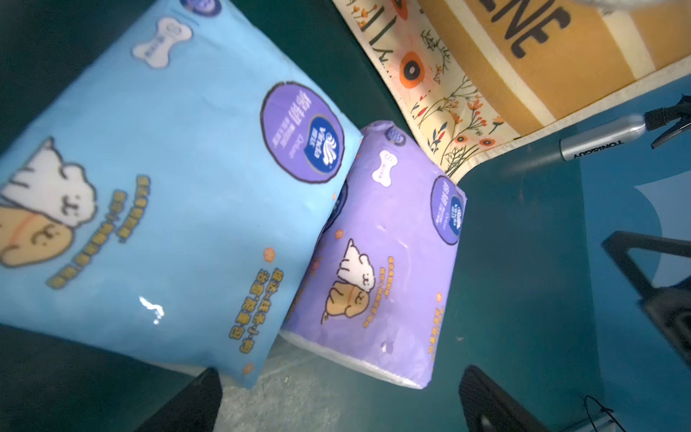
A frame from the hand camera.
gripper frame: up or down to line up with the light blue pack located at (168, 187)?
Up.
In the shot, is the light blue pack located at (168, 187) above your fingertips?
Yes.
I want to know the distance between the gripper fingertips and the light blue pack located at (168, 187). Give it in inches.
About 3.4 inches.
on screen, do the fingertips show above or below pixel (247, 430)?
Above.
